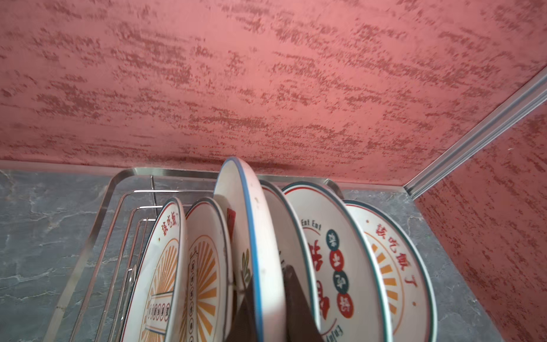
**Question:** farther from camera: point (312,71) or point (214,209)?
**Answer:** Point (312,71).

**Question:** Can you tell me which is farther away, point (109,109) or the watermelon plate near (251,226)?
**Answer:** Point (109,109).

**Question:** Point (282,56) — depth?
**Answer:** 26.3 cm.

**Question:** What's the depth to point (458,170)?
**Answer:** 51.3 cm.

